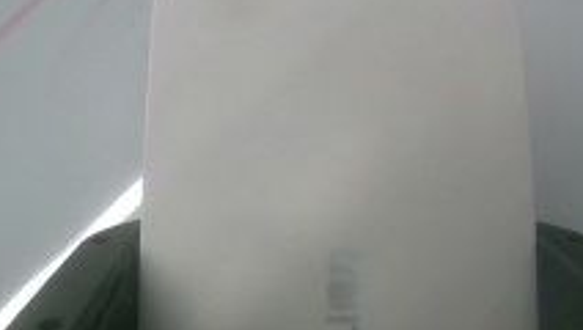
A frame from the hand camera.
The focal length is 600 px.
The spot at x=510, y=248 — depth? No need to be exact.
Answer: 0.09 meters.
What's the depth to the spot at x=273, y=204? No need to be exact.
Answer: 0.09 meters.
Give an estimate of the distance between the spot at x=521, y=273 and the spot at x=292, y=254. No need to be exact.
Answer: 0.04 meters.
Measure the straight-line distance from the spot at x=493, y=215 to the spot at x=273, y=204. No need to be exact.
Answer: 0.03 meters.
